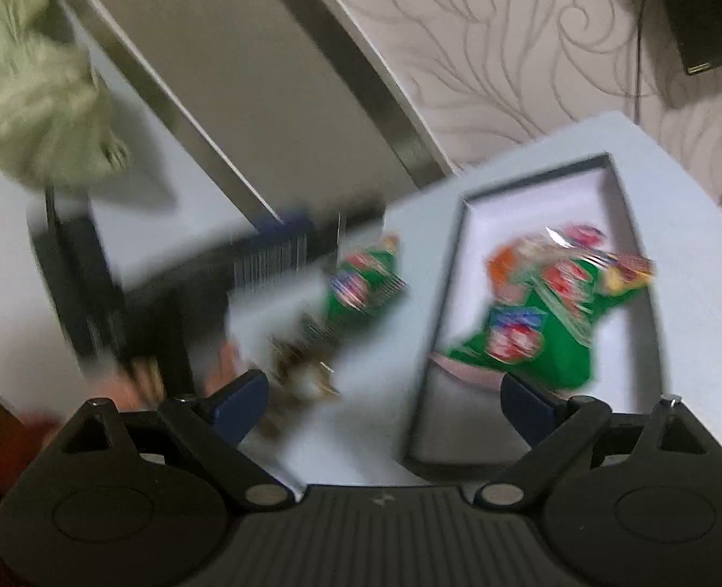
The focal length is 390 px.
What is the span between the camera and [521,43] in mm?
516

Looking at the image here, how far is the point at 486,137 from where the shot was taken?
25.83 inches

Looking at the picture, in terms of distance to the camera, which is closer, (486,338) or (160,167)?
(486,338)

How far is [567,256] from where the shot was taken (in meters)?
0.240

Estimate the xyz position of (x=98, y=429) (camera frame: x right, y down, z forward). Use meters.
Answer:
(-0.060, 0.031, 0.073)

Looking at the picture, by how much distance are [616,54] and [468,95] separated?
0.921 ft

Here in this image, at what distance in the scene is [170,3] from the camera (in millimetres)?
493

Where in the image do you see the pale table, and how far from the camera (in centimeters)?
[706, 294], 22.3 centimeters

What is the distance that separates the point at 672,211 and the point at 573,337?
0.704 feet

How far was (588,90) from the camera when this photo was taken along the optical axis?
54.2cm

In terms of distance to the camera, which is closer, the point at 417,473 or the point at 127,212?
the point at 417,473

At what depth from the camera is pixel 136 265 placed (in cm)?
73.4

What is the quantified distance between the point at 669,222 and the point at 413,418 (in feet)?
0.968

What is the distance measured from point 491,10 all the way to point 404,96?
213 mm

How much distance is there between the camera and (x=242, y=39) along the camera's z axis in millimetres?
541

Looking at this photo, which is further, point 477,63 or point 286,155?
point 286,155

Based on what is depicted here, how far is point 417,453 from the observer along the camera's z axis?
29.5 cm

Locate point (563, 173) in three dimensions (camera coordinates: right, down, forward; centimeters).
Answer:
(21.6, -12.9, 37.7)
